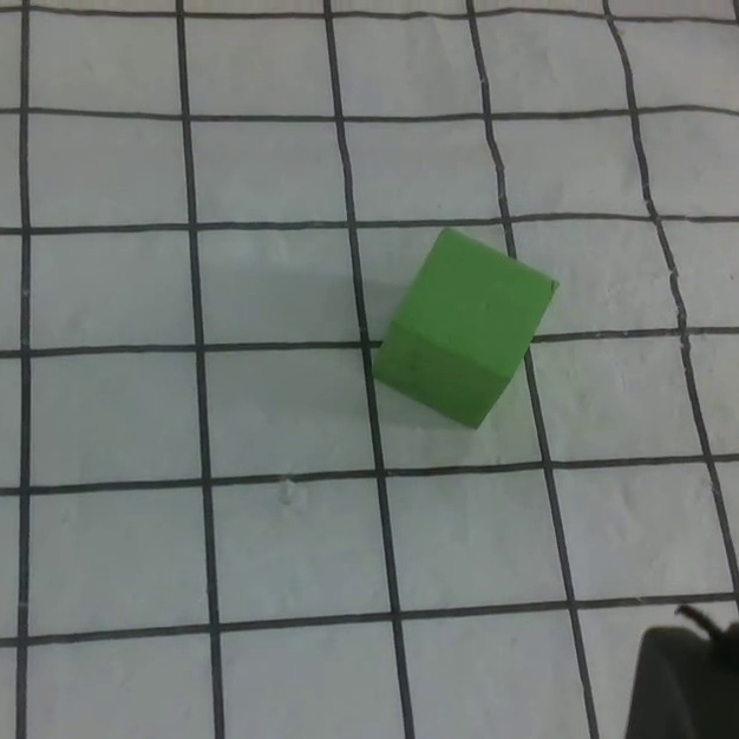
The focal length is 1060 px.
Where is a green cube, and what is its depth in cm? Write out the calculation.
Position in the image: (462, 328)
Endpoints: (424, 403), (502, 253)
Size in pixels = √((502 - 424)² + (403 - 253)²) = 169 px
Real size ≈ 4.6 cm
Distance from the camera = focal length × real size / size in pixels = 1060 × 4.6 / 169 = 28.9 cm
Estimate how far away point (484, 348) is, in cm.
27.5
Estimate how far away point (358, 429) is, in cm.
30.2
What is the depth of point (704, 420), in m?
0.314
